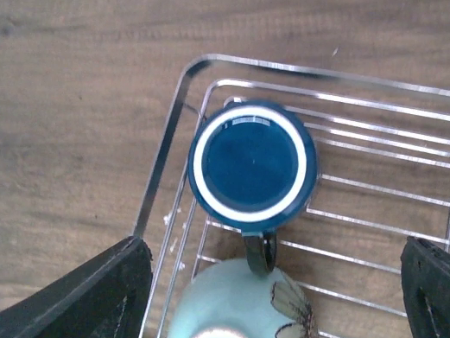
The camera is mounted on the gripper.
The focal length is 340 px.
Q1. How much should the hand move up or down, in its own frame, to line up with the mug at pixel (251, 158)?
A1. Down by 2.9 cm.

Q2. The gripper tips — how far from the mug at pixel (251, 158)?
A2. 11.6 cm.

